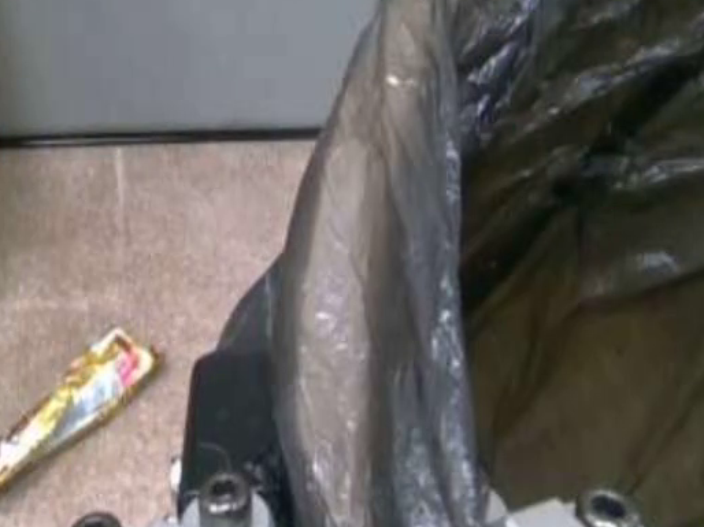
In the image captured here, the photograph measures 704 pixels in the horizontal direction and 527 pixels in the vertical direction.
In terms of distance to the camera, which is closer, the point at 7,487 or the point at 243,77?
the point at 7,487

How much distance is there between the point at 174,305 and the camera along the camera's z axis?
0.75m

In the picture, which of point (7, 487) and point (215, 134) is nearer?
point (7, 487)

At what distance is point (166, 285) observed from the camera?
30.37 inches

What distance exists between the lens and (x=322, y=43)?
94.8cm

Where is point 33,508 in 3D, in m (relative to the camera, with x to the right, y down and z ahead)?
(-0.284, 0.165, 0.561)

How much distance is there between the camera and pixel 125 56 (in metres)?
0.88

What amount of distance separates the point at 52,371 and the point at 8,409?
0.181 feet

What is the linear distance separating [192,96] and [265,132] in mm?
116

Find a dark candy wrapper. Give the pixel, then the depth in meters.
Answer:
[65, 409], 0.598 meters

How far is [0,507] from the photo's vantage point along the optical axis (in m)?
0.56

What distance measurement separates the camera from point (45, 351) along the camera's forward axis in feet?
2.23

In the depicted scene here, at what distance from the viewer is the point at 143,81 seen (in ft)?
2.95

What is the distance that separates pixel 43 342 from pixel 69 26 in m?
0.33

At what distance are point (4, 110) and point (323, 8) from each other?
17.52 inches

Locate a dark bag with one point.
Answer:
[634,173]

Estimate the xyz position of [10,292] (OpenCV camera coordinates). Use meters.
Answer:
(-0.389, 0.024, 0.721)

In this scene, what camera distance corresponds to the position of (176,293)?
76.7 centimetres

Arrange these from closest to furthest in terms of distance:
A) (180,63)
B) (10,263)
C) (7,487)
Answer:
(7,487) → (10,263) → (180,63)
